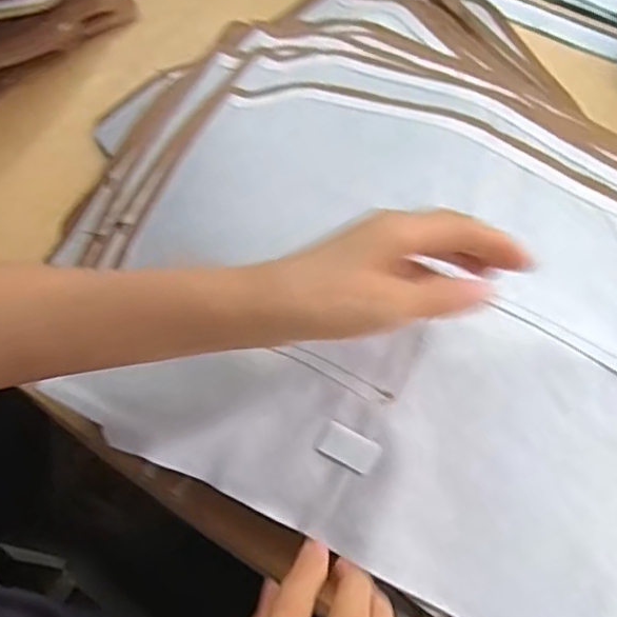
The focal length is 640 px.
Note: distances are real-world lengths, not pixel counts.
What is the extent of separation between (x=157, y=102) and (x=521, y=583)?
0.451 metres

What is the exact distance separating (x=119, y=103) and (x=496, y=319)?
0.375 metres

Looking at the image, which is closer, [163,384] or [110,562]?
[163,384]

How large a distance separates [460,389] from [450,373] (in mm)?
12

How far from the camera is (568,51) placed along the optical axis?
2.022ft

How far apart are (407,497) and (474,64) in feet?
1.219

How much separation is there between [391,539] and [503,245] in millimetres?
178

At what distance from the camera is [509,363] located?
0.399 metres

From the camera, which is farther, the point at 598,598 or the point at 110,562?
the point at 110,562

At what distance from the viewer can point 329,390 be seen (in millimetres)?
365

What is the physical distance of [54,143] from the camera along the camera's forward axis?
562 mm

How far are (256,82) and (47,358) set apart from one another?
0.973 feet

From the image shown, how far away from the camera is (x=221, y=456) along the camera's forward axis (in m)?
0.353

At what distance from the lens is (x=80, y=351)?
315mm

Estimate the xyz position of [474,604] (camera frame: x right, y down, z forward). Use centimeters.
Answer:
(9.7, 17.3, 37.2)

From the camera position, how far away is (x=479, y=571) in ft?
1.228

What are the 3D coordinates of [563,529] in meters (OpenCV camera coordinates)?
(0.156, 0.135, 0.389)

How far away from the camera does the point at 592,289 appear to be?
17.20 inches

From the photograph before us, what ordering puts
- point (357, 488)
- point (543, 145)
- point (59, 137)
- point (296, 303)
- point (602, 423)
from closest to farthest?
1. point (296, 303)
2. point (357, 488)
3. point (602, 423)
4. point (543, 145)
5. point (59, 137)

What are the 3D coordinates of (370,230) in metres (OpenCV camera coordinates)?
(0.029, -0.036, 0.300)

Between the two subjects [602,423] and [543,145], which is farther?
[543,145]

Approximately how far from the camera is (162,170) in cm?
47.5

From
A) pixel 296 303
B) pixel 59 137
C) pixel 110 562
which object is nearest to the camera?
pixel 296 303
